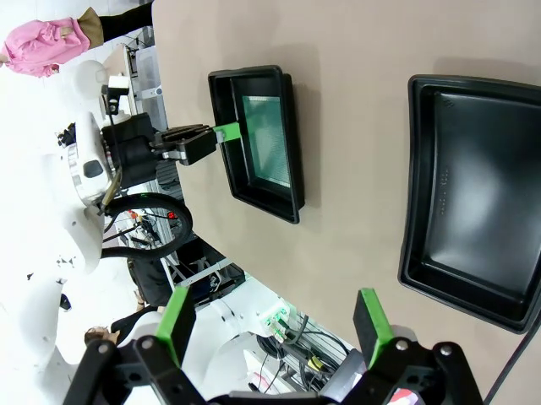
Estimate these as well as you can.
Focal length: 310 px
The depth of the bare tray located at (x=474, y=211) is 215 mm.
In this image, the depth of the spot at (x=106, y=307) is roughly 2723 mm.
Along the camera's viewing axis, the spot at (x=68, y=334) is 2420 mm out.
